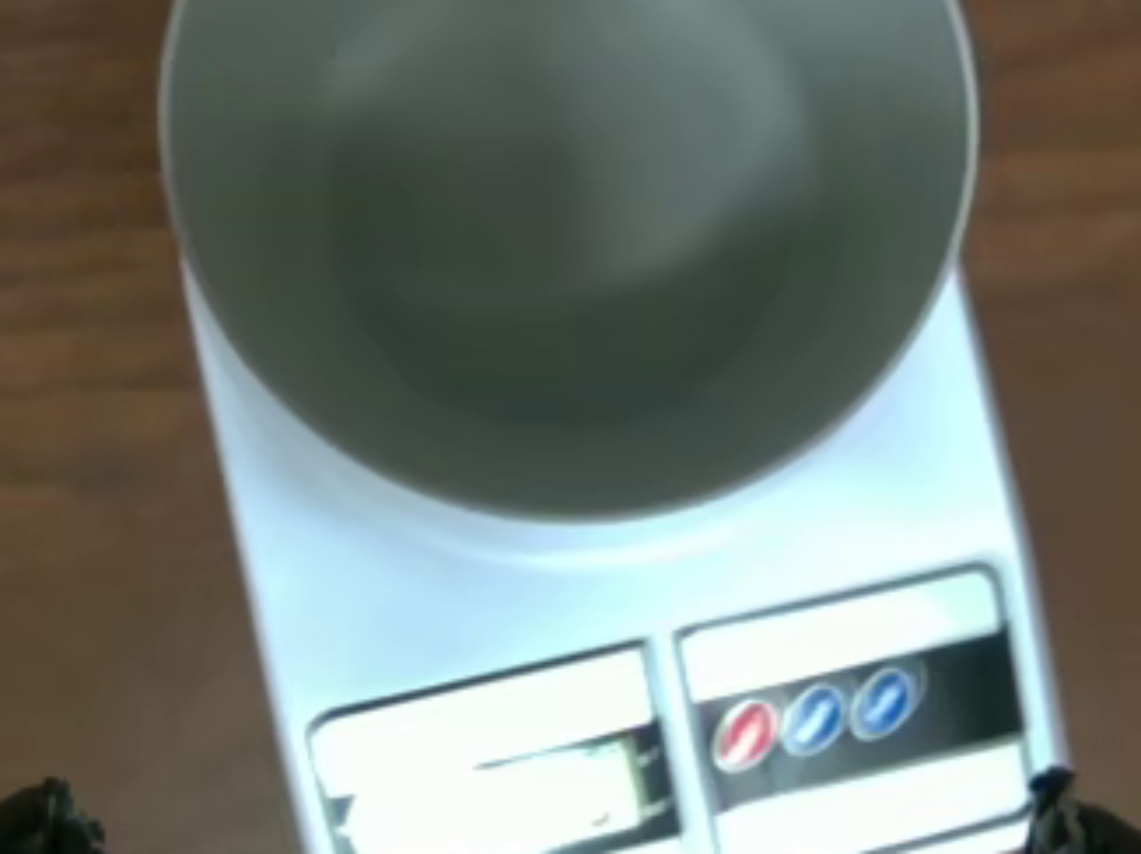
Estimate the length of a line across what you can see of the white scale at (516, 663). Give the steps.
True size ≈ 15.2 cm
Edges: (262, 646), (1013, 492)
Apparent size = sqrt((1013 - 262)^2 + (646 - 492)^2) = 767 px
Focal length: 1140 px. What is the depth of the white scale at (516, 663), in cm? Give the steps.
Distance from the camera = focal length * true size / apparent size = 1140 * 15.2 / 767 = 22.6 cm
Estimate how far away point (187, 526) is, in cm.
24.1
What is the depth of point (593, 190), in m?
0.211
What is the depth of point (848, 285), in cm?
19.3
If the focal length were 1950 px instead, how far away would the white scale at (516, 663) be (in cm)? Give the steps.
Distance from the camera = focal length * true size / apparent size = 1950 * 15.2 / 767 = 38.6 cm
